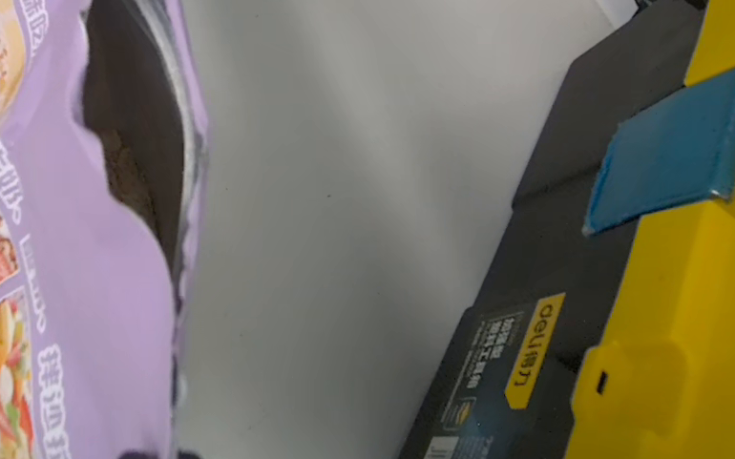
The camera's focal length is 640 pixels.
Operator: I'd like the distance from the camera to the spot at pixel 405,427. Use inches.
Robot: 14.4in
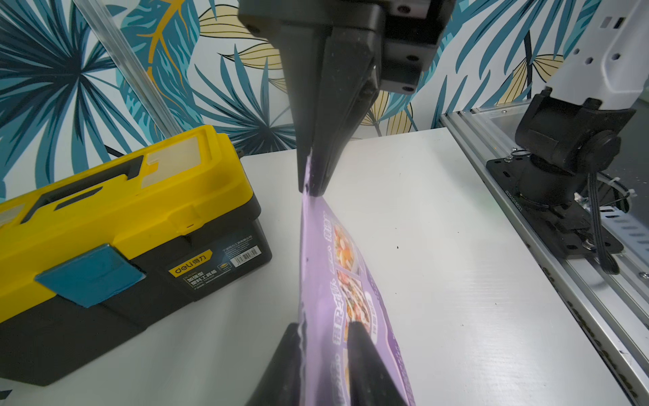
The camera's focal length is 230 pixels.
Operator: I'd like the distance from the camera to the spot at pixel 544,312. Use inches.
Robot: 10.0in
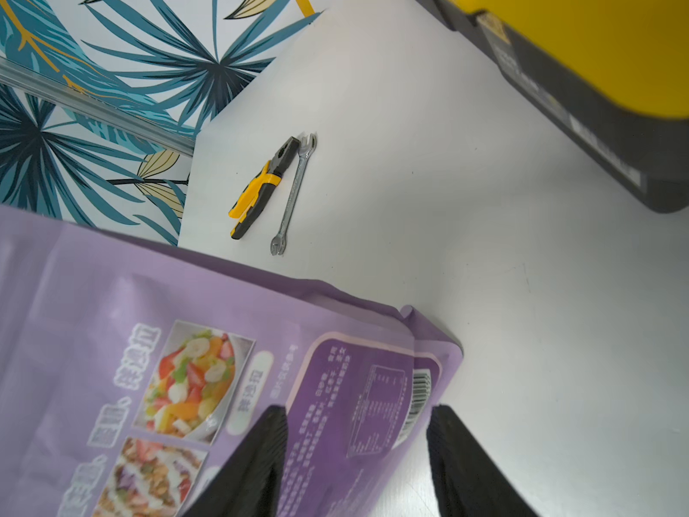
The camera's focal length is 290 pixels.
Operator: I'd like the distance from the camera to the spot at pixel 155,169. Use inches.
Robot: 29.6in
